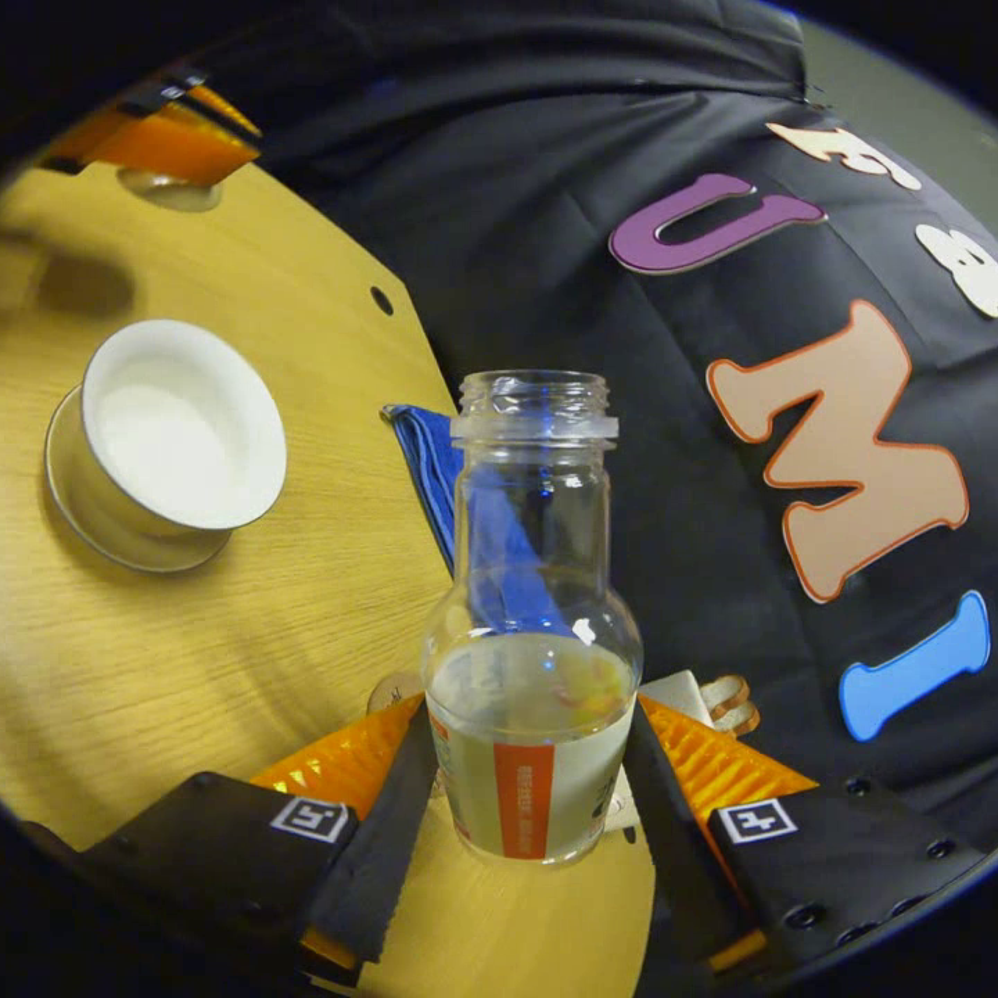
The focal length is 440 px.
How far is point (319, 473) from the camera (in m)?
0.274
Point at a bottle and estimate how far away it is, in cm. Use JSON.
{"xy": [534, 646], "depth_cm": 9.0}
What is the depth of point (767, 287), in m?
0.470
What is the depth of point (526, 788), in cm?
8.8
